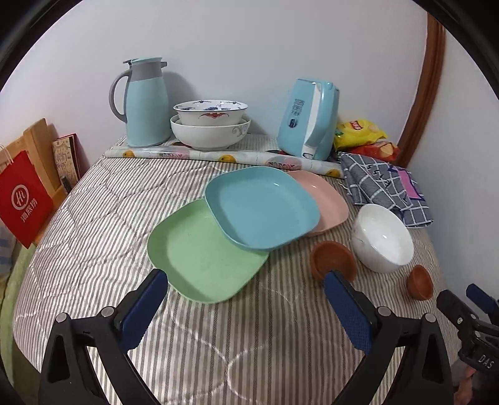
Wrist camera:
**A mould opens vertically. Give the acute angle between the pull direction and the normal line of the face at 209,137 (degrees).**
77 deg.

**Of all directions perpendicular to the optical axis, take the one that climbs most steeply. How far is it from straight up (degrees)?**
43 deg.

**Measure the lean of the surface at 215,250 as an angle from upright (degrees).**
84 deg.

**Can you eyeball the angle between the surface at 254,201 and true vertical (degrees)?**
83 deg.

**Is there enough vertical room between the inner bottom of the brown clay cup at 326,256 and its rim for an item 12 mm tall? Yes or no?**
Yes.

